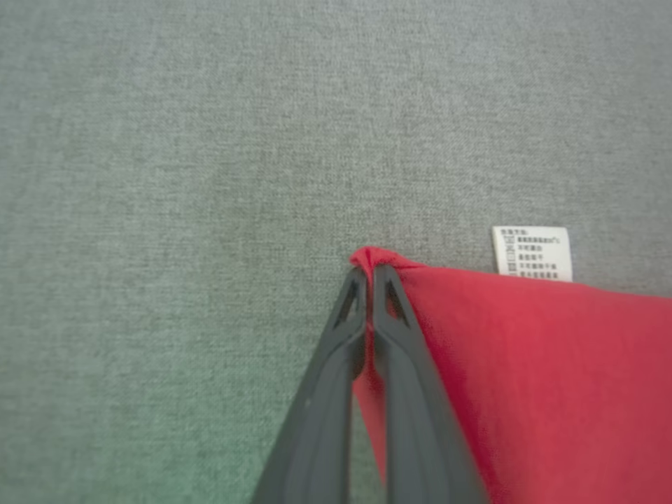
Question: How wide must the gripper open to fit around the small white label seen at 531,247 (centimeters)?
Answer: 1.7 cm

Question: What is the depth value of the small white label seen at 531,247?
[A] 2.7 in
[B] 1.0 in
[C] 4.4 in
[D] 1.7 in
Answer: [C]

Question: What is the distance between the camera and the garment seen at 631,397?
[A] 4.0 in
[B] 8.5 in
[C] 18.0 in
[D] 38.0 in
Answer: [A]

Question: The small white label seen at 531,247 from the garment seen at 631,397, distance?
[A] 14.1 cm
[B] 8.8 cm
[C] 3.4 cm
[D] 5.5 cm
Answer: [D]

